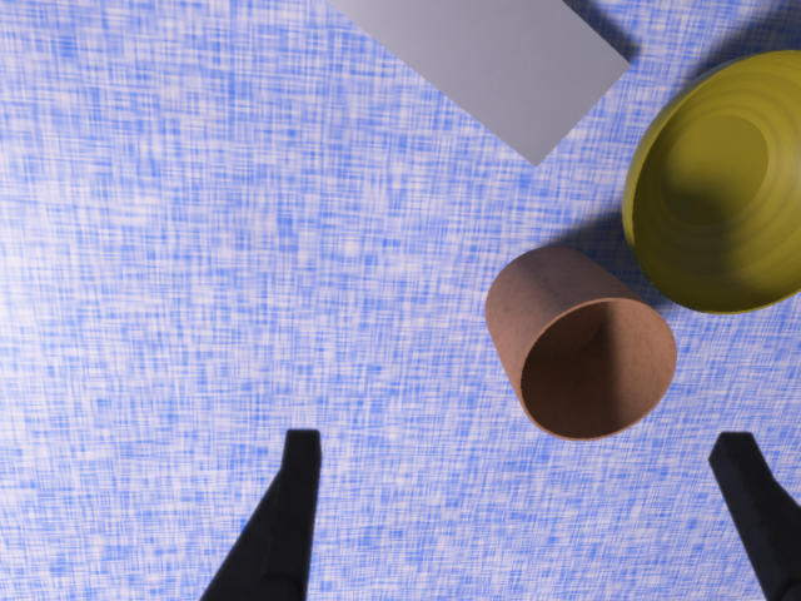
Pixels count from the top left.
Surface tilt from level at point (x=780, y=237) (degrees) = 41
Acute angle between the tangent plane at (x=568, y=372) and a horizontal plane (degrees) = 86
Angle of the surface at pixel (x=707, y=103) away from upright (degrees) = 60
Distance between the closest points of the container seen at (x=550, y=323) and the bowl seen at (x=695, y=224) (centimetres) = 0.8
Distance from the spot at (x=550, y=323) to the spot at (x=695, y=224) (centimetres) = 10.1
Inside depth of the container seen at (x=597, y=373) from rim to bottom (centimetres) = 5.4
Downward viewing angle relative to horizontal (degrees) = 64
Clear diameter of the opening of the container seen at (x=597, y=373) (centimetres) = 5.8
